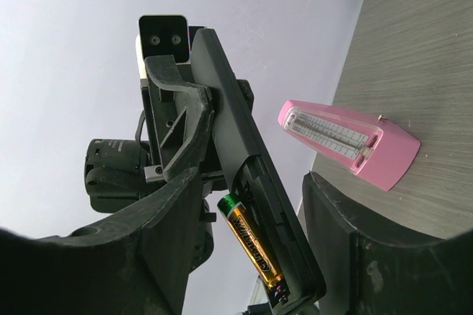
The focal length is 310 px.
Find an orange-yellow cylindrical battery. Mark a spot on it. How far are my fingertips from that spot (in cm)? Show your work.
Where the fingertips would meet: at (251, 178), depth ≈ 14.9 cm
Orange-yellow cylindrical battery: at (231, 207), depth ≈ 13.3 cm
Forward = object depth − fingertip depth = 13.3 − 14.9 = -1.6 cm
Right of the fingertips ≈ -0.8 cm
Down from the fingertips ≈ 1.1 cm
Total distance = √(forward² + right² + down²) = √((-1.6)² + (-0.8)² + 1.1²) = 2.1 cm
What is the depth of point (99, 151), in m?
0.286
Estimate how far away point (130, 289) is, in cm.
6.8
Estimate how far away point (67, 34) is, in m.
0.612
